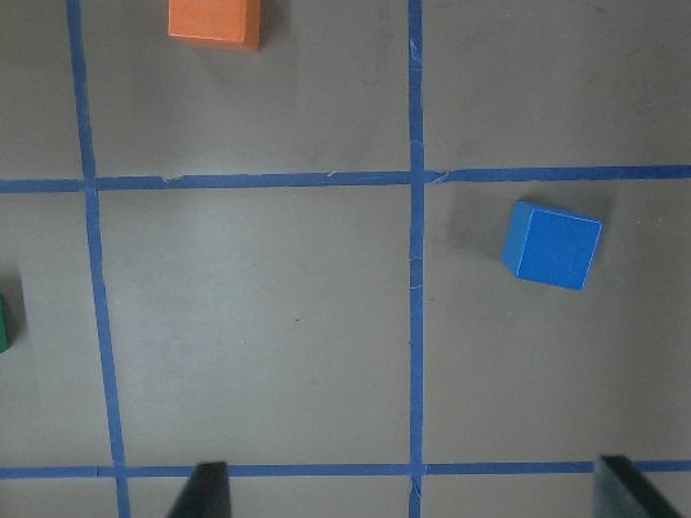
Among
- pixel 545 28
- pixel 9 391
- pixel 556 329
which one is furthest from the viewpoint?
pixel 9 391

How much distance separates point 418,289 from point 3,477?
1.247 ft

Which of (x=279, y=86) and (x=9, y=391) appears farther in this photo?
(x=9, y=391)

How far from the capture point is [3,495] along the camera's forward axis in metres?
0.51

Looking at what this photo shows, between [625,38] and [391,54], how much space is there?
0.17 metres

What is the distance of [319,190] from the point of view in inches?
17.57

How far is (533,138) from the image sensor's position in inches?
16.99

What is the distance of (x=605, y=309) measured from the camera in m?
0.46

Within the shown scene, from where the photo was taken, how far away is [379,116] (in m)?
0.43

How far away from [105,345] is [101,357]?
0.01 m

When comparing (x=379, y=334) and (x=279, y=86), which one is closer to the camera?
(x=279, y=86)

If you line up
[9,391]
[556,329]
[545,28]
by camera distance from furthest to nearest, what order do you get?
[9,391], [556,329], [545,28]

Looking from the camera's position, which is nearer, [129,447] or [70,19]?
[70,19]

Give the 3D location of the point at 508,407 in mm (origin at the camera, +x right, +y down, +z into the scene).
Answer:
(130, 119, 475)

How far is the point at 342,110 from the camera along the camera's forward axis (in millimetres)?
434

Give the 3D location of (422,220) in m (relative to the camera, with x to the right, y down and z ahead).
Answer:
(0.057, -0.029, 0.448)

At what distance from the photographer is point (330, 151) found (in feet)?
1.44

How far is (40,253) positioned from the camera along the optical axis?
0.47 metres

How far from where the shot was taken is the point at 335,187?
44.5 centimetres

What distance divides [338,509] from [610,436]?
0.755 ft

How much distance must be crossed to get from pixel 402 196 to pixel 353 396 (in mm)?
164

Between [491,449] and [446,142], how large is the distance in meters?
0.25

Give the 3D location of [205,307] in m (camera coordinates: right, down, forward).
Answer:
(-0.108, 0.037, 0.469)
